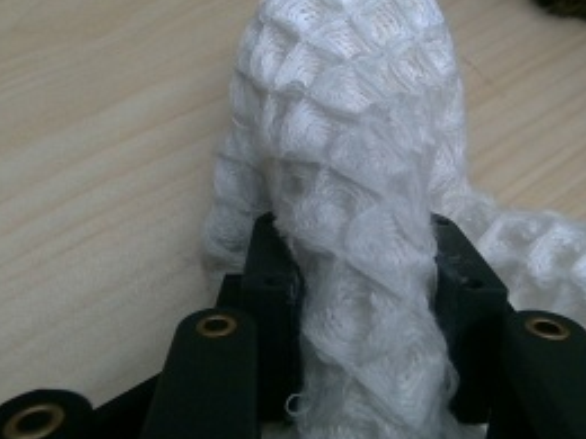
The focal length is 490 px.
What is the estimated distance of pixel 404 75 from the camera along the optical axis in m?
0.088

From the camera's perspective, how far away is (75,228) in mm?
127

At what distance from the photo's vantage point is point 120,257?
12.4cm

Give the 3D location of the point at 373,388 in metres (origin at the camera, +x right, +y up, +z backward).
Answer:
(0.011, -0.024, -0.070)

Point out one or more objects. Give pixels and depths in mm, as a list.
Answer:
- bunched white waffle-knit cloth (350, 115): 81 mm

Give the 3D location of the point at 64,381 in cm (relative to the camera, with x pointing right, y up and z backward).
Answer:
(-5.1, -3.7, -11.2)

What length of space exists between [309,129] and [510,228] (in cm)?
4.5

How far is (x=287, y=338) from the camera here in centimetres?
7.6

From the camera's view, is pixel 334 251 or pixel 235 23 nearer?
pixel 334 251

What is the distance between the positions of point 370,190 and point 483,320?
1.05 inches

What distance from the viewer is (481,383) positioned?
77 millimetres

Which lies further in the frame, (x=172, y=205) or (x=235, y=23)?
(x=235, y=23)

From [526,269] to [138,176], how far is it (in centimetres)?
9.8

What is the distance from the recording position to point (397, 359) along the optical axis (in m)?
0.071

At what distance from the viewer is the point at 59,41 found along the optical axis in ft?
0.503

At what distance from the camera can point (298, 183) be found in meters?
0.081

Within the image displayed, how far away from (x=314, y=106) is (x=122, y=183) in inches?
2.82

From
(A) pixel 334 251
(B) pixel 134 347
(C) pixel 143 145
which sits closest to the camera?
(A) pixel 334 251
